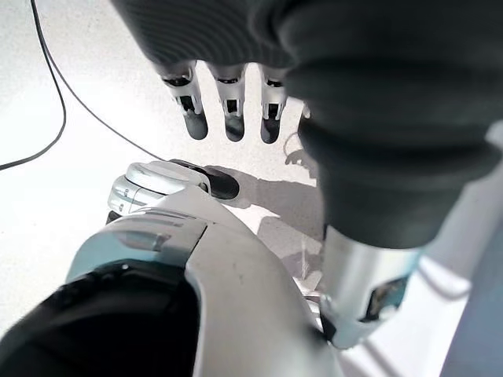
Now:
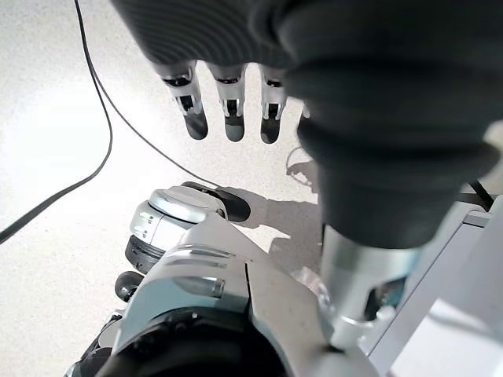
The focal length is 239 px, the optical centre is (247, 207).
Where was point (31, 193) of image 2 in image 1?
[15, 190]
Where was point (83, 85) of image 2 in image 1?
[50, 71]
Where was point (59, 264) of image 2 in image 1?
[55, 258]
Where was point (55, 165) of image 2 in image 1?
[34, 158]
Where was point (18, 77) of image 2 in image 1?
out of view
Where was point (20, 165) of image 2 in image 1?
out of view
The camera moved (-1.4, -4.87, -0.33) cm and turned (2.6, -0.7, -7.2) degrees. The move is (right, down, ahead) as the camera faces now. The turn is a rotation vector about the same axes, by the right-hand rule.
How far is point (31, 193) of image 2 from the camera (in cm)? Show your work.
In image 1: (15, 190)
Lens distortion: small
With the camera's turn undone = (15, 190) rotated by (-2.6, 0.7, 7.2) degrees = (25, 173)
Shift in y = 173 - 193 = -20 px
Pixels from centre = 173 - 207 = -34 px
Depth = (focal length × move down - pixels from centre × move ahead) / shift = (239 × (-4.87) - (-34) × (-0.33)) / (-20) = (-1163.93 - 11.22) / (-20) = -1175.15 / (-20) = 58.8 cm
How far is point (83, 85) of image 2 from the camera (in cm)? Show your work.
In image 1: (50, 71)
Lens distortion: small
With the camera's turn undone = (50, 71) rotated by (-2.6, 0.7, 7.2) degrees = (77, 64)
Shift in y = 64 - 85 = -21 px
Pixels from centre = 64 - 207 = -143 px
Depth = (focal length × move down - pixels from centre × move ahead) / shift = (239 × (-4.87) - (-143) × (-0.33)) / (-21) = (-1163.93 - 47.19) / (-21) = -1211.12 / (-21) = 57.7 cm
